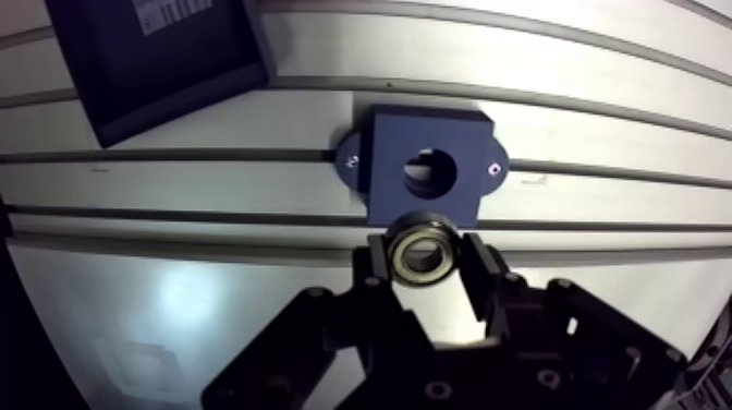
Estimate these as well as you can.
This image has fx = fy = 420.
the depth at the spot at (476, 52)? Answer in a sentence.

From the lens, the spot at (476, 52) is about 24.5 centimeters away.

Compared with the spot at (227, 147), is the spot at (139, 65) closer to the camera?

Yep.

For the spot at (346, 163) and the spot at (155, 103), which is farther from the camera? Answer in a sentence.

Of the spot at (346, 163) and the spot at (155, 103), the one sitting further away is the spot at (346, 163).

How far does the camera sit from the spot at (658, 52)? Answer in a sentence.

Measured from the camera, the spot at (658, 52) is 24.1 centimeters away.

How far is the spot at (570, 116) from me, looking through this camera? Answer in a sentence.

The spot at (570, 116) has a depth from the camera of 26.4 centimeters.

